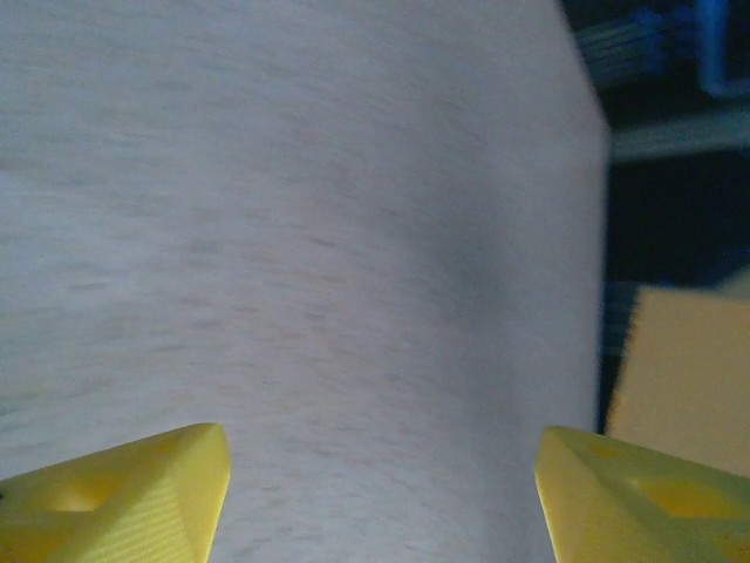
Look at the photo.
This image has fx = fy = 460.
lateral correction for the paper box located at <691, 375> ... right: 0.169 m
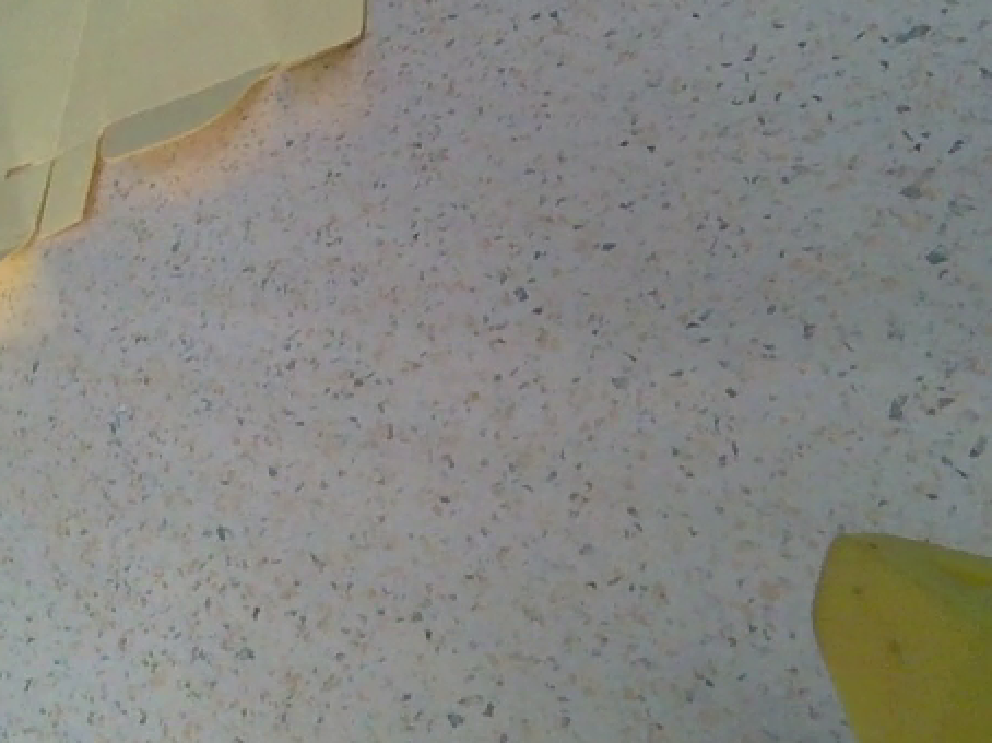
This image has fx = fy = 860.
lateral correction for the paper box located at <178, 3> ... left: 0.098 m
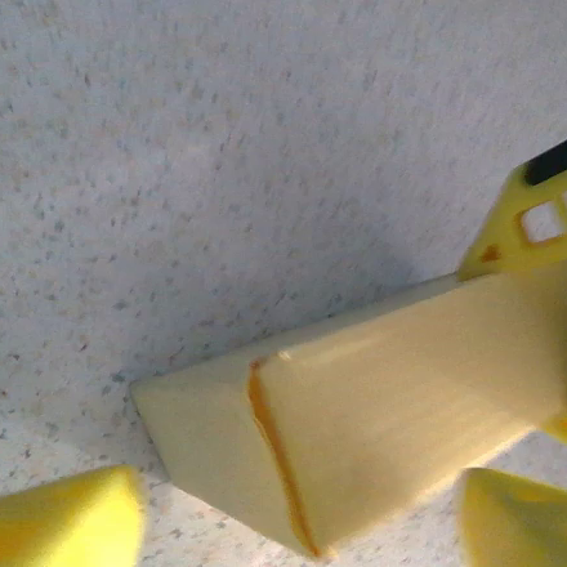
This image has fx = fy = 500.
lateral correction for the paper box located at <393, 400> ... right: 0.020 m
